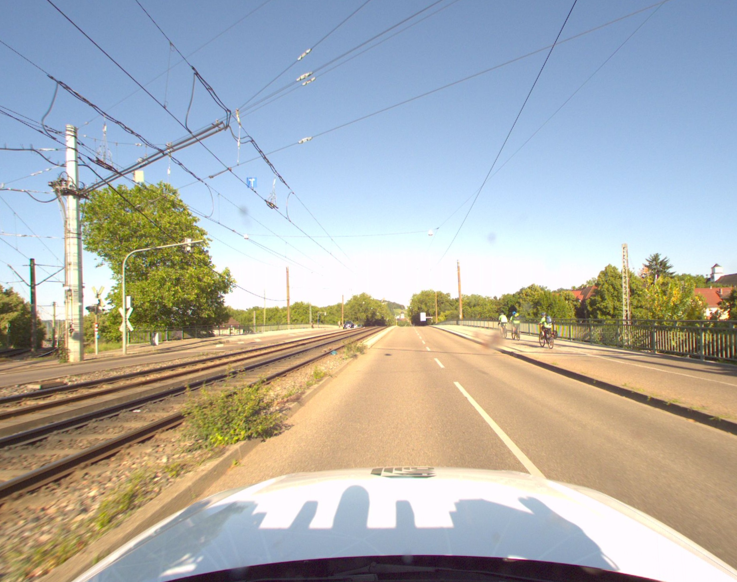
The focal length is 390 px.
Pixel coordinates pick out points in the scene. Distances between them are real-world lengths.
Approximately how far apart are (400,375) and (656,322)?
10.0m

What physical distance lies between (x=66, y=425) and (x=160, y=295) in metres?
28.7

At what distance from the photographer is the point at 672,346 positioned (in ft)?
42.0

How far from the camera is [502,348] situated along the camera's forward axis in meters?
17.5

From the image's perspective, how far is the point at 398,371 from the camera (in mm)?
11716

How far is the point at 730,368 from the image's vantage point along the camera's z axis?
9.14 m

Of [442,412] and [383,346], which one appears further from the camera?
[383,346]

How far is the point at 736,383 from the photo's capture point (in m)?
7.30

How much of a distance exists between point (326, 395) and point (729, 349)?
1105 cm

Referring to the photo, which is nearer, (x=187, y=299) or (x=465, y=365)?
(x=465, y=365)

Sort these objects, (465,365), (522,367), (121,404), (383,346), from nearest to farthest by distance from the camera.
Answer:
(121,404) < (522,367) < (465,365) < (383,346)

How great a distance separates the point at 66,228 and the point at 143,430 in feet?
56.8

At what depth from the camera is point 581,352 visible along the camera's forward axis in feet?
46.5

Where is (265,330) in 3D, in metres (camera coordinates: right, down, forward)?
(-14.70, 5.74, 57.23)

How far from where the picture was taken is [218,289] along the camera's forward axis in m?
39.0

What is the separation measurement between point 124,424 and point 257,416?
2.81 metres

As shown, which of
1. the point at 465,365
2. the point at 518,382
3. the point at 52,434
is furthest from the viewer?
the point at 465,365

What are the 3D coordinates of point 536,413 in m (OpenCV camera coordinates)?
(2.74, 1.97, 5.97)

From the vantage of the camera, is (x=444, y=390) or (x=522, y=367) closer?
(x=444, y=390)

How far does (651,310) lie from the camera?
14.2 meters

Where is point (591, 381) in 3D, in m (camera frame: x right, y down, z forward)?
(5.35, 2.14, 8.72)

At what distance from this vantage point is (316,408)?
6971 millimetres

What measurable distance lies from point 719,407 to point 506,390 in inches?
143
